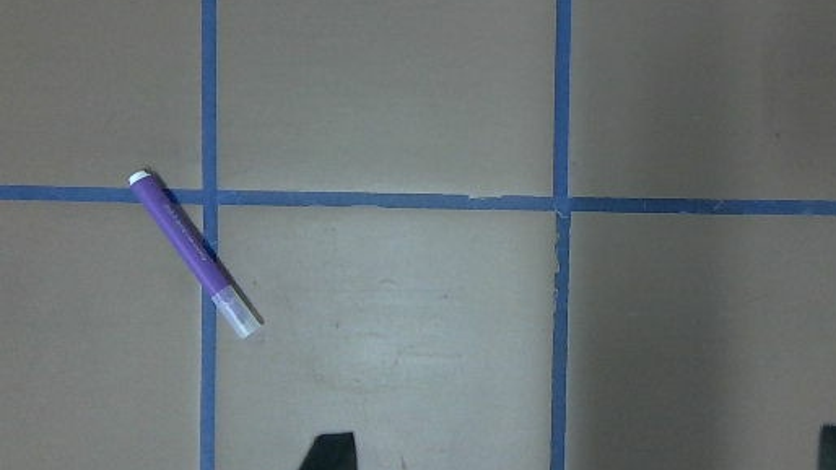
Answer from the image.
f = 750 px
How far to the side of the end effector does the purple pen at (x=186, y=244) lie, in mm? Left by 246mm.
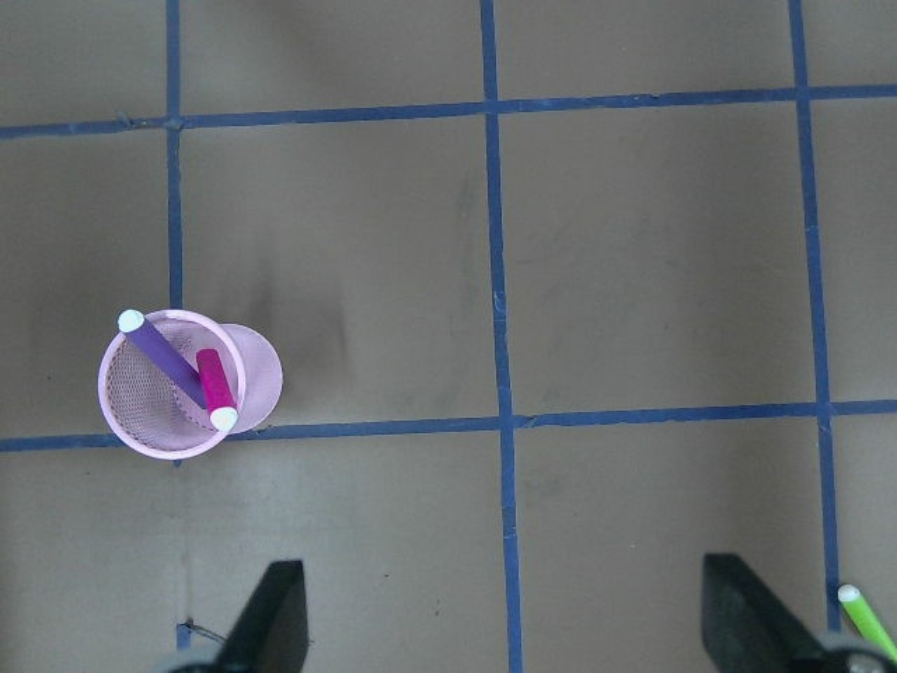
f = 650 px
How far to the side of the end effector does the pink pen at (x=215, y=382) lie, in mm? Left by 158mm.
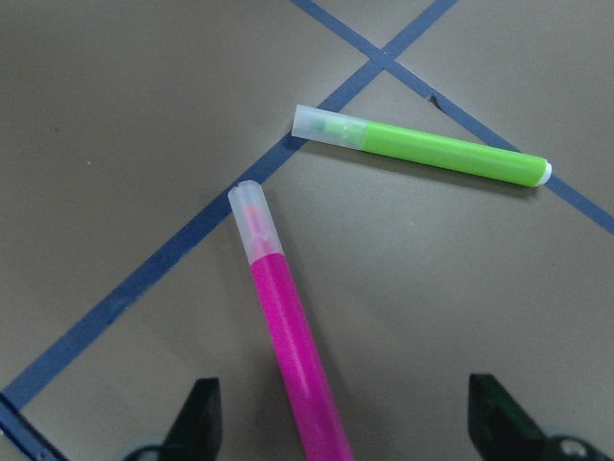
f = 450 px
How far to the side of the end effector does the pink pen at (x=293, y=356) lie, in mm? Left by 18mm.
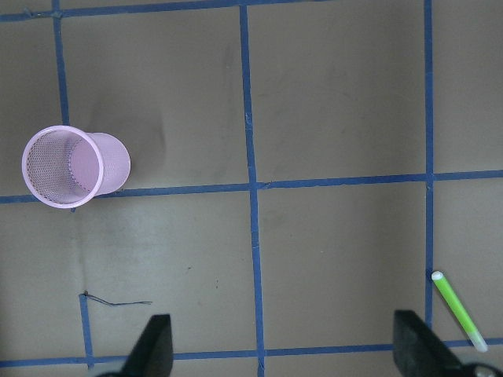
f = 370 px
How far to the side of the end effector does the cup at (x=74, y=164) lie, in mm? Left by 254mm.
